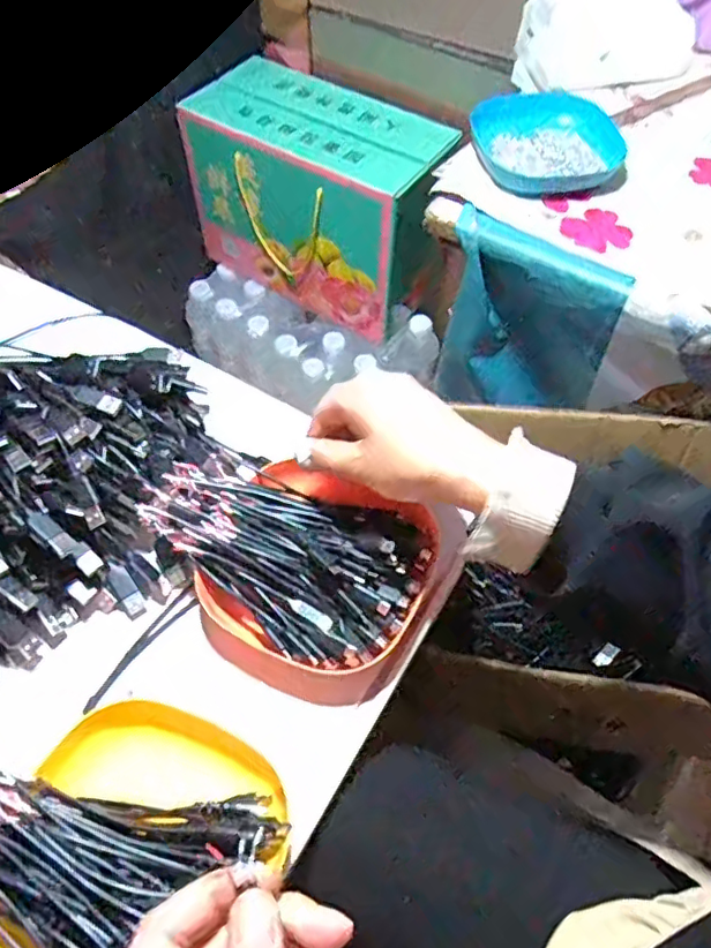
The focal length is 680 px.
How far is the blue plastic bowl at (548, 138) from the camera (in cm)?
66.3
